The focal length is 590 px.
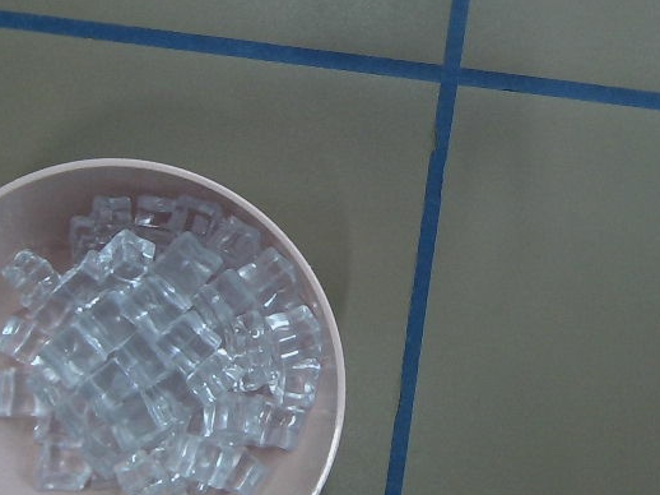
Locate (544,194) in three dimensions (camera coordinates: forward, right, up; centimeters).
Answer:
(35.0, 12.8, 3.2)

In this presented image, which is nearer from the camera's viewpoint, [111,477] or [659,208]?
[111,477]

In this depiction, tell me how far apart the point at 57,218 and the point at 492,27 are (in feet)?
0.868

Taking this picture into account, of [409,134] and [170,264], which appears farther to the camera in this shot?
[409,134]

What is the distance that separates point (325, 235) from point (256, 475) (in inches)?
5.47

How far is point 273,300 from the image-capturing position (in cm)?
30.3

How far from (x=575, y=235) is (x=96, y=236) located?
0.272 m

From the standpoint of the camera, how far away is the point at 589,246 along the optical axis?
351mm

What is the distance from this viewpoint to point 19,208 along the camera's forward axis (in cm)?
27.6

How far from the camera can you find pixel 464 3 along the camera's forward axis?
13.50 inches

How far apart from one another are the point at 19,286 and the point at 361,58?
0.742 ft

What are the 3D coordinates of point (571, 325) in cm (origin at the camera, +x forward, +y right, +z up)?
(35.5, 14.6, -4.7)

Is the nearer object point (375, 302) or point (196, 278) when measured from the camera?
point (196, 278)

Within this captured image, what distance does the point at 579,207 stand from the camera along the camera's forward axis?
350 millimetres

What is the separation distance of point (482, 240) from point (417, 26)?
0.434 feet

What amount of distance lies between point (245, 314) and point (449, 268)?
0.128 metres

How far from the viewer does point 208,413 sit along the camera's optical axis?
0.306m

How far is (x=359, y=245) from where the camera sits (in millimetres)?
354

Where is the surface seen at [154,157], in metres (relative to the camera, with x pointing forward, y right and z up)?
(0.352, -0.104, 0.053)

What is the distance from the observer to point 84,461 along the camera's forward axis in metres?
0.318

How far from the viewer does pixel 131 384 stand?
30.4 cm
